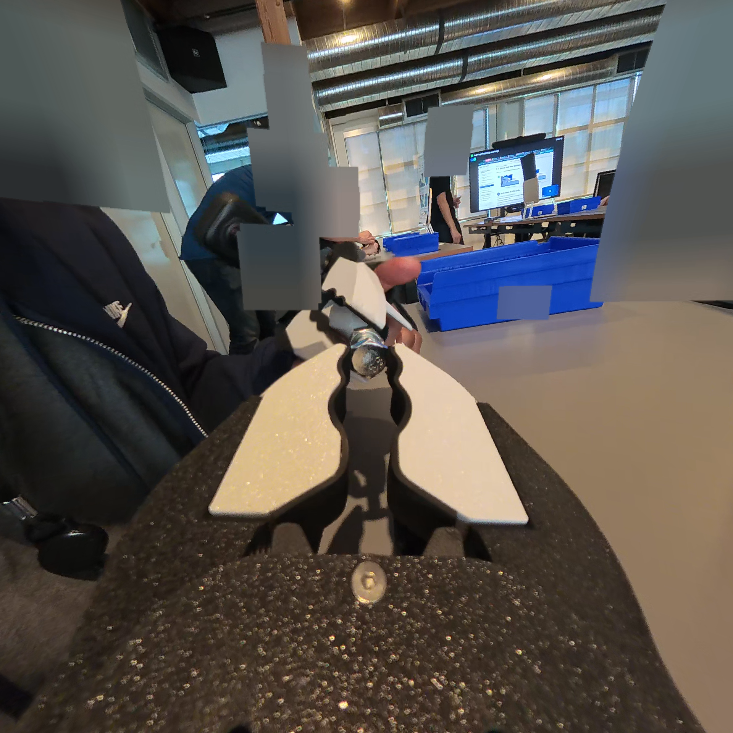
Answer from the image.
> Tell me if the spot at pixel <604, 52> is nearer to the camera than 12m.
Yes.
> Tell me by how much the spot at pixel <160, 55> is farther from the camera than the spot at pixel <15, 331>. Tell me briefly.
Close to 2.64m.
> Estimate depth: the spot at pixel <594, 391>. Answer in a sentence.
The depth is 0.30m.
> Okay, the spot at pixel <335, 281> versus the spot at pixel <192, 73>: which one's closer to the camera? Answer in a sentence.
The spot at pixel <335, 281> is the nearer one.
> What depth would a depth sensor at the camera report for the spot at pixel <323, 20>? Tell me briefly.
3.61m, roughly.
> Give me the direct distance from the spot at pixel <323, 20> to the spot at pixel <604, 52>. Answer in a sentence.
I'd say 4.44m.
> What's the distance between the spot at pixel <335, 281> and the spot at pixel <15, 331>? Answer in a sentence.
My estimate is 0.21m.
